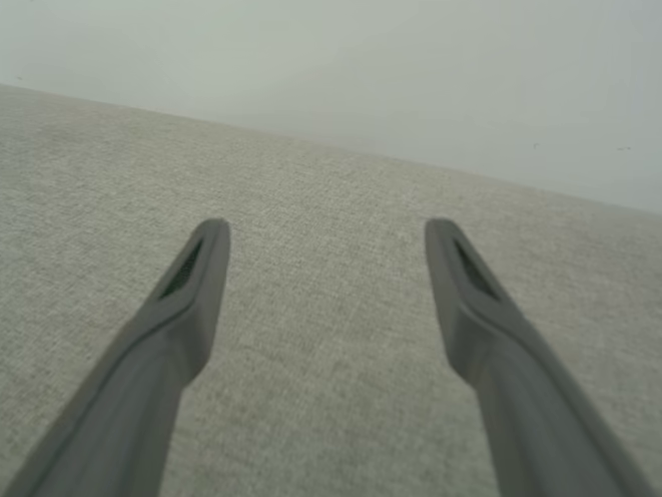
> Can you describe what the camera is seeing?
Two grey gripper fingers reach in from the bottom corners over a plain, grey textured surface that looks like fabric or carpet. Behind it is a pale, mostly blank wall with a few small dark marks. No objects are lying on the surface.
> Along the viewing direction, how far away is point x=612, y=413?
14 cm
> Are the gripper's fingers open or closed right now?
Open
> Going by depth from the camera, is point x=342, y=365 the nearer one relative to point x=540, y=3?
Yes
> The pale wall located at x=382, y=0 — depth?
43 cm
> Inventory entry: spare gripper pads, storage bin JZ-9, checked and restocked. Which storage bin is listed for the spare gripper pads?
The spare gripper pads are listed in storage bin JZ-9.
> How far into the scene is point x=25, y=220, counting from the camera?
21 cm
